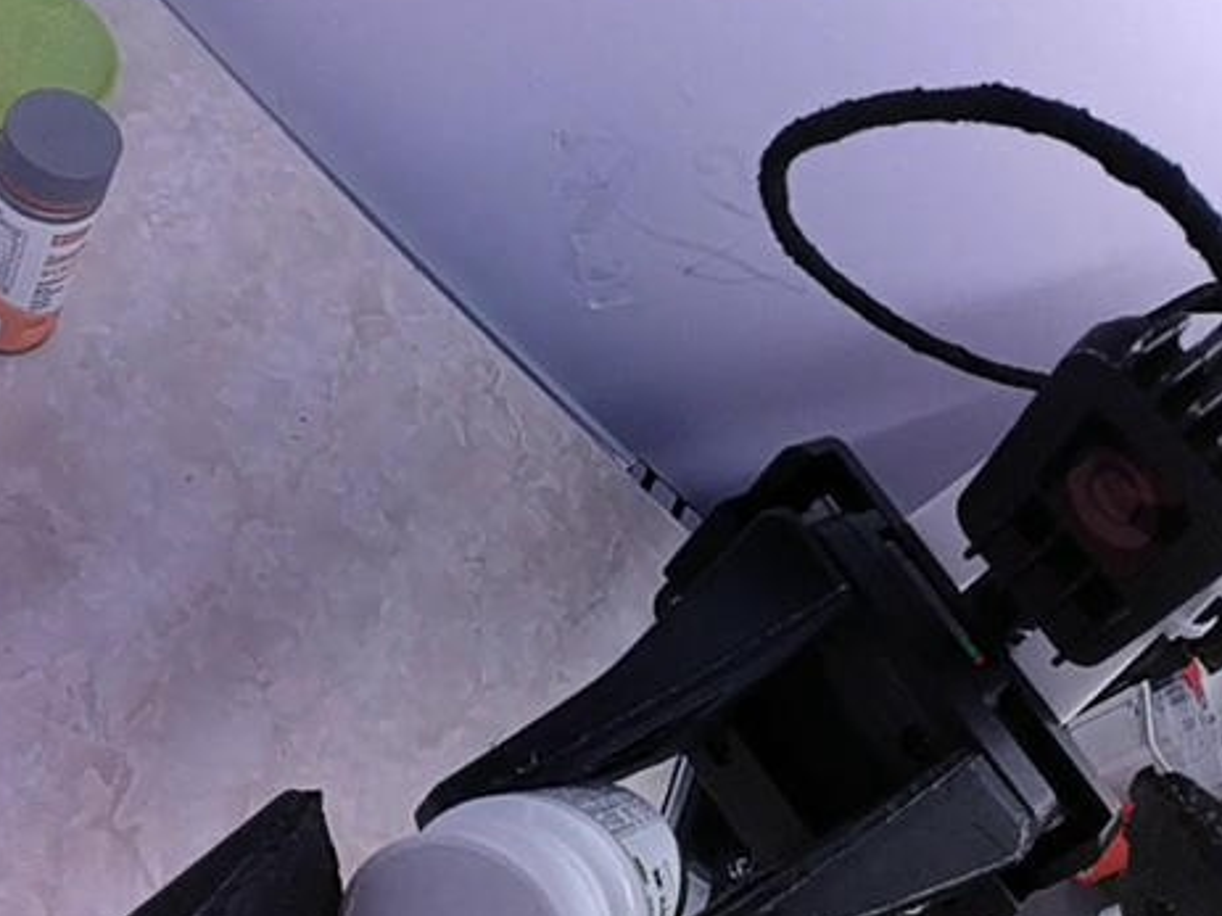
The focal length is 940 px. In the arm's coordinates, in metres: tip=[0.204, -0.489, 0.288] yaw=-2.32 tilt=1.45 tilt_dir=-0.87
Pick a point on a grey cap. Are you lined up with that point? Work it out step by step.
Grey cap: pixel (59, 146)
Where the gripper would land if lowered vertically: (631, 890)
Error right in the image ≈ -0.182 m
Error up in the image ≈ 0.234 m
Image right, in the arm's axes = (cos(yaw), sin(yaw)) = (cos(-2.32), sin(-2.32)) = (-0.681, -0.732)
Image up, in the arm's axes = (-sin(yaw), cos(yaw)) = (0.732, -0.681)
Move = error right × image right + error up × image up = -0.182 × (-0.681, -0.732) + 0.234 × (0.732, -0.681) = (0.295, -0.026) m
Target = tip + move = (0.204, -0.489) + (0.295, -0.026) = (0.499, -0.515) m
Length of the move = √(0.295² + (-0.026)²) = 0.296 m
Lined up (within 0.02 m)? 0.296 ≥ 0.02, so no
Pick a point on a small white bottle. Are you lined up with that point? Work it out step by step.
Small white bottle: pixel (526, 904)
Where the gripper would land if lowered vertically: (631, 890)
Error right in the image ≈ -0.018 m
Error up in the image ≈ -0.009 m
Image right, in the arm's axes = (cos(yaw), sin(yaw)) = (cos(-2.32), sin(-2.32)) = (-0.681, -0.732)
Image up, in the arm's axes = (-sin(yaw), cos(yaw)) = (0.732, -0.681)
Move = error right × image right + error up × image up = -0.018 × (-0.681, -0.732) + (-0.009) × (0.732, -0.681) = (0.006, 0.019) m
Target = tip + move = (0.204, -0.489) + (0.006, 0.019) = (0.210, -0.470) m
Length of the move = √(0.006² + 0.019²) = 0.01992 m
Lined up (within 0.02 m)? 0.01992 < 0.02, so yes
